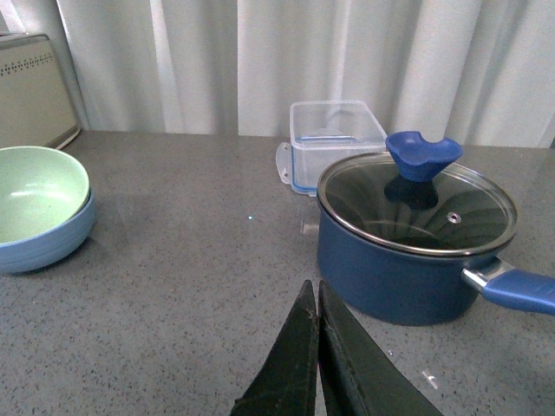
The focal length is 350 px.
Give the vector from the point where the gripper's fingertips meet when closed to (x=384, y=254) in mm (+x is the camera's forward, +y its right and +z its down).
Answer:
(162, 73, 10)

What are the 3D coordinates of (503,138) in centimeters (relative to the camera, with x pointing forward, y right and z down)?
(65.1, 42.9, -14.1)

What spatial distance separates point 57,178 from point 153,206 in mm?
115

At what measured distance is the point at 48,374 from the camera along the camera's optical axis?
0.262 meters

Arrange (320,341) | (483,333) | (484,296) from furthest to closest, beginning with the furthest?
(483,333) > (484,296) > (320,341)

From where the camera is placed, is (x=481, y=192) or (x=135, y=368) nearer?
(x=135, y=368)

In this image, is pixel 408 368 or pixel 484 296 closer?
pixel 484 296

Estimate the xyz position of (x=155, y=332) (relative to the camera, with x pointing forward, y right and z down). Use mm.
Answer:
(295, -105, 103)

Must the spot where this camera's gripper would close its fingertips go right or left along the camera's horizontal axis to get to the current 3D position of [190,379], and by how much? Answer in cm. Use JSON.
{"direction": "left", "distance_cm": 7.4}

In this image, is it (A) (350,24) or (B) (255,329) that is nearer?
(B) (255,329)

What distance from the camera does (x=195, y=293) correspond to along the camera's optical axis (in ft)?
1.091

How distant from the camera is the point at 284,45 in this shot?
1.960 feet

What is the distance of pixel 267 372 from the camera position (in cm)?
6.6

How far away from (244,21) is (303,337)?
605 millimetres

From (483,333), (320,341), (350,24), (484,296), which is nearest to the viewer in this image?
(320,341)

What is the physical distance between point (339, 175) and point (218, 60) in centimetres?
42.3

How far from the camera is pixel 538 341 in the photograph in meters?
0.289

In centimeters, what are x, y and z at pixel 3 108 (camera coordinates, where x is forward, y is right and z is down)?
(51.0, -40.9, -15.5)

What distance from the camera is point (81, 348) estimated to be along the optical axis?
0.281 metres

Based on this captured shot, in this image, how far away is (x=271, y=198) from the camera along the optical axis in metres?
0.486

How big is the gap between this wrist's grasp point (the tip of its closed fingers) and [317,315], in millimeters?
17

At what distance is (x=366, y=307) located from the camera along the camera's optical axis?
0.305 m

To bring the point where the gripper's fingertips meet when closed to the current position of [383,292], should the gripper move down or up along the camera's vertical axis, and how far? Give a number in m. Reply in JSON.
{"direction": "down", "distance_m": 0.044}

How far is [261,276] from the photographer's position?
0.353 m

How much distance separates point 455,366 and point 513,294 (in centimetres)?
8.1

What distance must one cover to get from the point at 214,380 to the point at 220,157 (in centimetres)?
41.1

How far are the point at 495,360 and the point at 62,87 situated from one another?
0.764 meters
